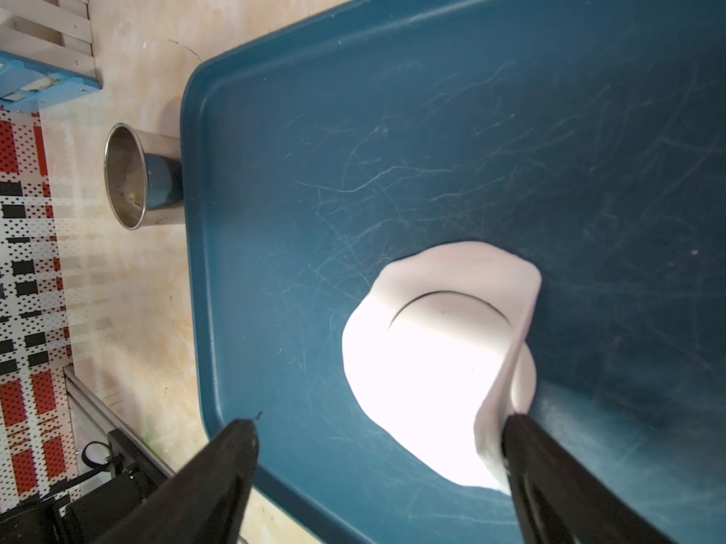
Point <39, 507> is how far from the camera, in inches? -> 11.6
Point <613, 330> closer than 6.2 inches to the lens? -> Yes.
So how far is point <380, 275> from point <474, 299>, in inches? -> 1.8
